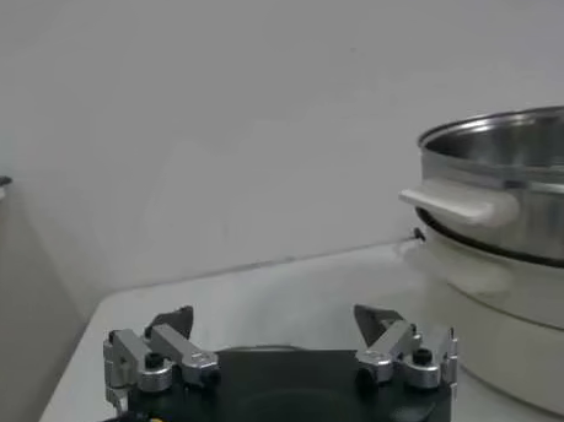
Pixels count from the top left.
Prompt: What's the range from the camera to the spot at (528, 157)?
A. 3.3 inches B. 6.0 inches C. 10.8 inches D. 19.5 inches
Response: D

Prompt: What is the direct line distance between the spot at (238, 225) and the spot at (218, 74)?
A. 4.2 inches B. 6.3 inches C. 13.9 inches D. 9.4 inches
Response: D

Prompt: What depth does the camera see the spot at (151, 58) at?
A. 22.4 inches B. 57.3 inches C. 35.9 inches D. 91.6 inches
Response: A

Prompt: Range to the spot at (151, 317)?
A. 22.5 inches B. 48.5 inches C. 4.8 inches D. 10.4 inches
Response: A

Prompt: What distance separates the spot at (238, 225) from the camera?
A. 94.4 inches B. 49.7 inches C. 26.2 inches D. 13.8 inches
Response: C

